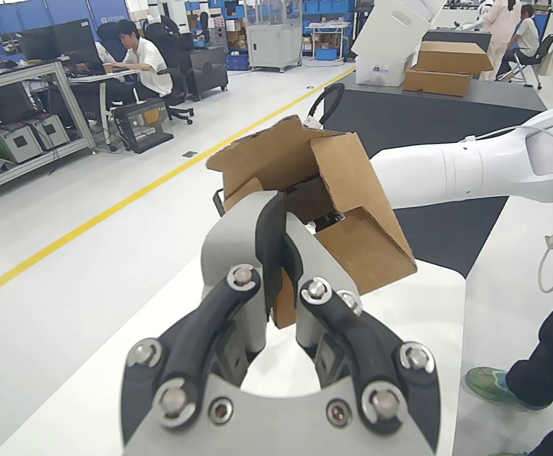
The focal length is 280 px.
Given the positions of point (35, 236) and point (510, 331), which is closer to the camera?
point (510, 331)

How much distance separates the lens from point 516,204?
1891mm

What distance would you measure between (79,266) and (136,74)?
2.283 meters

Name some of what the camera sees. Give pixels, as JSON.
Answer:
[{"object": "carton", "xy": [346, 198]}]

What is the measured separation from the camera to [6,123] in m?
2.548

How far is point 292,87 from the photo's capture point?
15.103ft

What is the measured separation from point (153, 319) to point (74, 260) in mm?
1482

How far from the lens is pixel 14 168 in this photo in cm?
230.4

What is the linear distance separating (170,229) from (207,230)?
0.825 feet

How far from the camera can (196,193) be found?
217.3 centimetres

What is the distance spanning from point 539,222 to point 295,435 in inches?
94.70

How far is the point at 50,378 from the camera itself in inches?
45.69

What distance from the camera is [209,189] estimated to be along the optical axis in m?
2.217

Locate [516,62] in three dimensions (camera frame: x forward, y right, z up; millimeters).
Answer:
(3879, 3686, 2542)

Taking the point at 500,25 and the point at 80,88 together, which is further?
the point at 500,25

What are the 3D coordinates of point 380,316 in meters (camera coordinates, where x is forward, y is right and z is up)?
(0.545, 0.203, -0.173)

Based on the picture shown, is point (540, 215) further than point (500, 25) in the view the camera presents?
No

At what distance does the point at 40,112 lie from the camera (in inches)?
105.42
